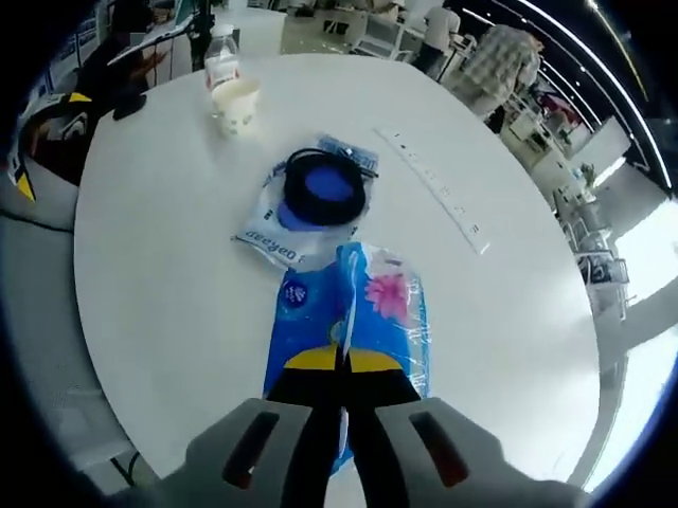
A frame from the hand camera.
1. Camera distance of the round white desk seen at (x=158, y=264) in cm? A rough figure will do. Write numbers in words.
Nineteen centimetres.
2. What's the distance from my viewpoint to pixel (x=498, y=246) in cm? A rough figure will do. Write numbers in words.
Thirty-five centimetres.
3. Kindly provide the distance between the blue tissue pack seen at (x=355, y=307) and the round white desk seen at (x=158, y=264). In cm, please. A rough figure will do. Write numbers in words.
Twenty-three centimetres.
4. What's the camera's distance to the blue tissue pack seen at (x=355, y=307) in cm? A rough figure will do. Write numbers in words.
Eleven centimetres.
